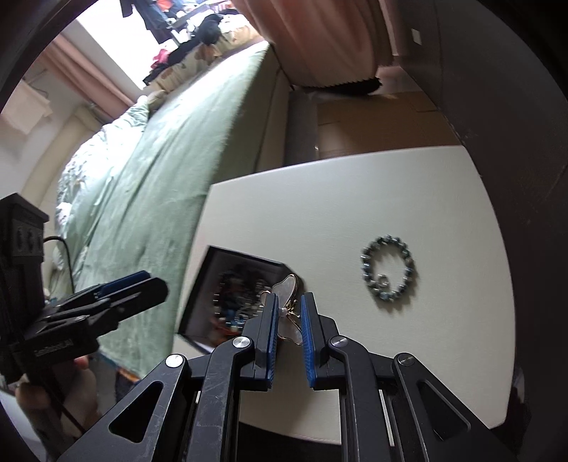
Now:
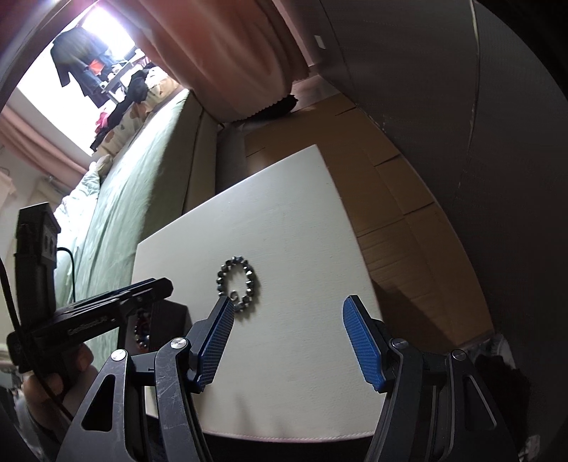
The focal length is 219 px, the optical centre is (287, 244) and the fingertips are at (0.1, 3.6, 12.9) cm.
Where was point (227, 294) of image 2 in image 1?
[373, 278]
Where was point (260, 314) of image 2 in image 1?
[415, 308]
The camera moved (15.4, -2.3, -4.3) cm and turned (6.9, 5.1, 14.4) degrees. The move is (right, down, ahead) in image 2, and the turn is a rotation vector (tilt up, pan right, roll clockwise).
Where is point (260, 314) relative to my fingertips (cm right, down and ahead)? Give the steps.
In image 1: (415, 308)
Lens distortion: too large to triangulate
Estimated depth ≈ 23.0 cm
Right of the camera ≈ -2.9 cm
Down from the camera ≈ 7.7 cm
From the fingertips = (right, down, depth) − fingertips = (-2.9, 7.7, 23.0) − (0.1, 3.6, 12.9) = (-3.0, 4.1, 10.1) cm
Between the fingers? no
